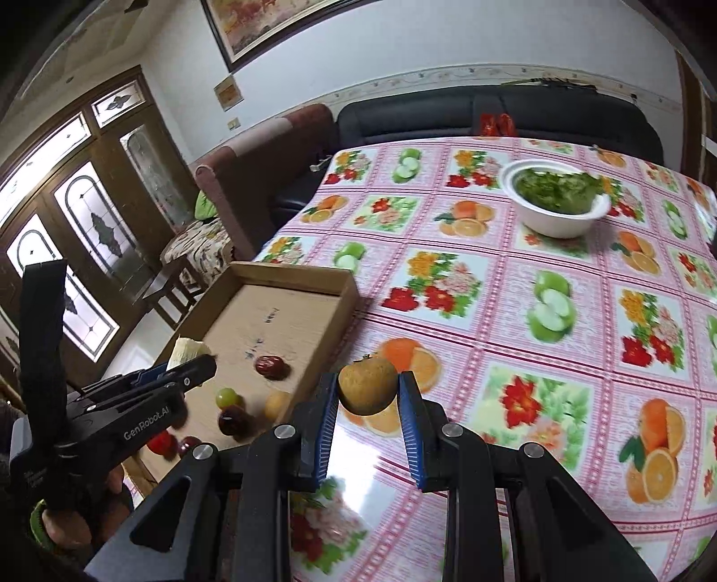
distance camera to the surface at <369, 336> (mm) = 261
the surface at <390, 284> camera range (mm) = 299
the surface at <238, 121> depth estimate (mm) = 1856
